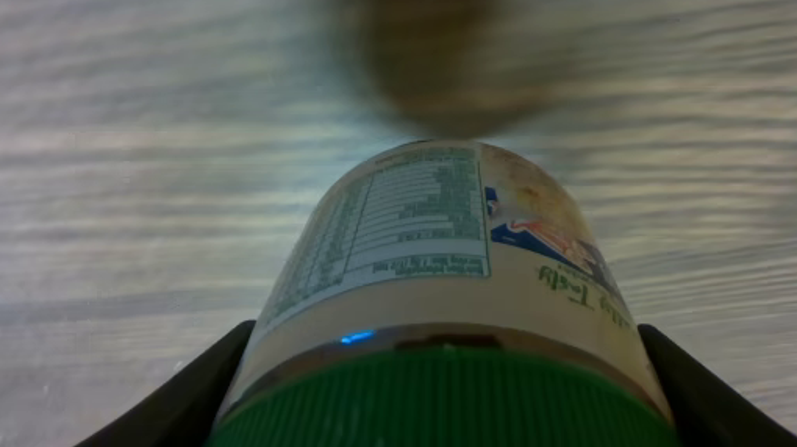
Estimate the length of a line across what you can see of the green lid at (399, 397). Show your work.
Actual size ≈ 4.8 cm
Edge pixels: (258, 397), (633, 397)
Size in the image = 633 − 258 = 375 px
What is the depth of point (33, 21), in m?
0.129
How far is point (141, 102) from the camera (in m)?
0.143
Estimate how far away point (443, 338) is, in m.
0.063
